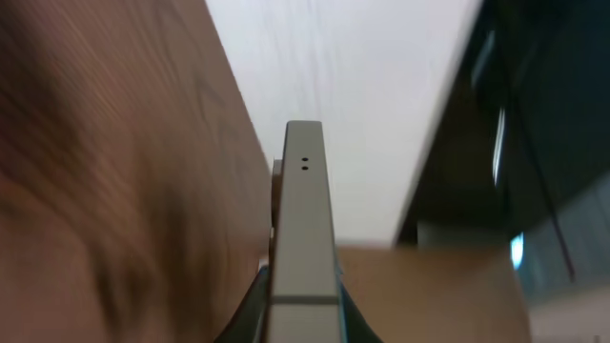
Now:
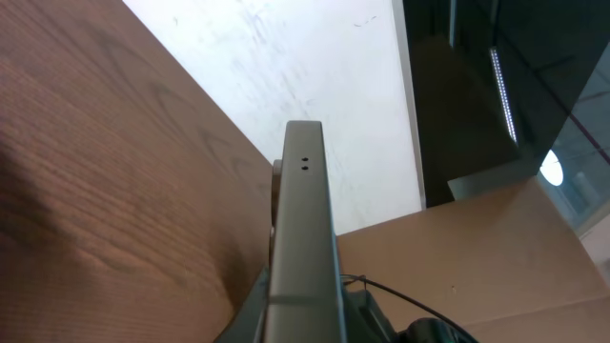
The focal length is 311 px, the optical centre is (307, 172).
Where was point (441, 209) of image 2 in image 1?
[409, 252]
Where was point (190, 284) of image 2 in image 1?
[109, 254]
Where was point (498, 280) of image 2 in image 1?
[439, 341]
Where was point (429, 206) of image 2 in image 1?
[399, 243]
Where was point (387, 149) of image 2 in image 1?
[385, 173]
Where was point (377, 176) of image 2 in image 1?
[363, 196]
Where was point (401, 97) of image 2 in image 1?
[424, 126]
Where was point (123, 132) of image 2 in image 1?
[89, 30]
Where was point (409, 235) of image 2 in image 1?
[369, 265]
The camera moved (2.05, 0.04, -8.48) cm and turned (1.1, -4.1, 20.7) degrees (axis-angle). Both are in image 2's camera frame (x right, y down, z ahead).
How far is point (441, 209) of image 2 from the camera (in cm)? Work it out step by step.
In image 1: (409, 252)
Lens distortion: small
Corrected for the turn = (409, 252) rotated by (-1.1, 4.1, -20.7) degrees = (458, 214)
Disparity in x = 458 - 441 = 17 px
Pixels from centre = 458 - 307 = 151 px
Depth = (focal length * move right - pixels from centre * move ahead) / disparity = (311 * 2.05 - 151 * (-8.48)) / 17 = (637.55 - (-1280.48)) / 17 = 1918.03 / 17 = 112.8 cm
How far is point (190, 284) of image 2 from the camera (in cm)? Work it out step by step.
In image 1: (109, 254)
Lens distortion: small
Corrected for the turn = (109, 254) rotated by (-1.1, 4.1, -20.7) degrees = (178, 316)
Disparity in y = 316 - 284 = 32 px
Pixels from centre = 316 - 172 = 144 px
Depth = (focal length * move down - pixels from centre * move ahead) / disparity = (311 * 0.04 - 144 * (-8.48)) / 32 = (12.44 - (-1221.12)) / 32 = 1233.56 / 32 = 38.5 cm
